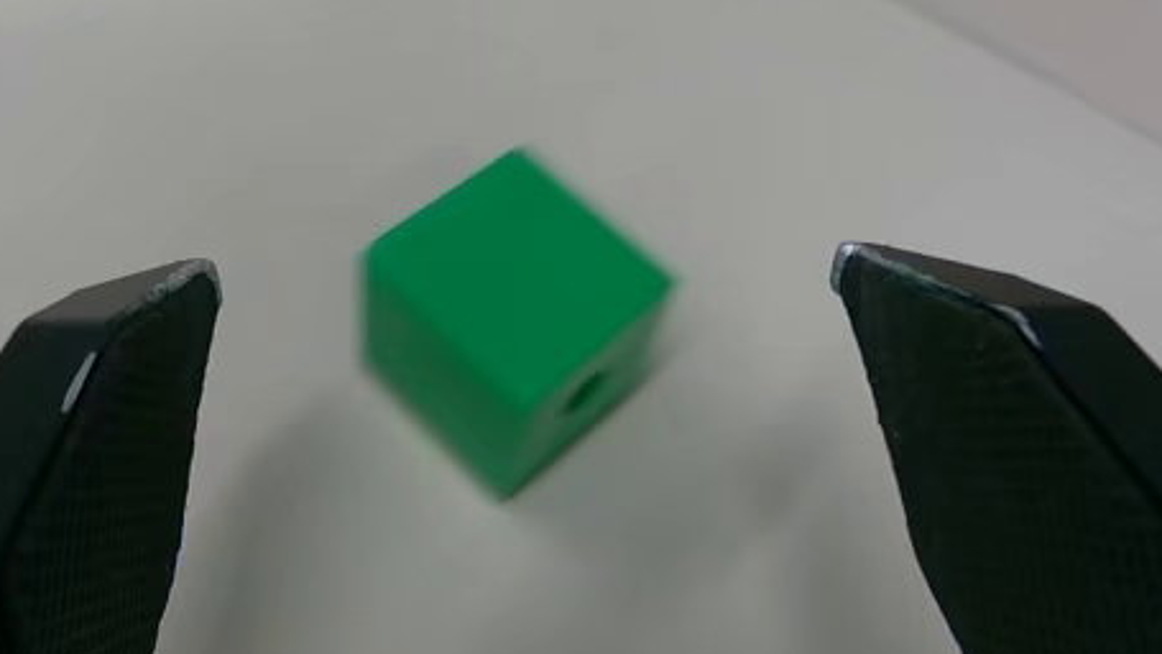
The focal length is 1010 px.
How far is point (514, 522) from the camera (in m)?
0.14
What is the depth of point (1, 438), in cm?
6.4
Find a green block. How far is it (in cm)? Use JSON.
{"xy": [517, 318], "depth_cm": 12.6}
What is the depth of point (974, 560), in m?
0.08
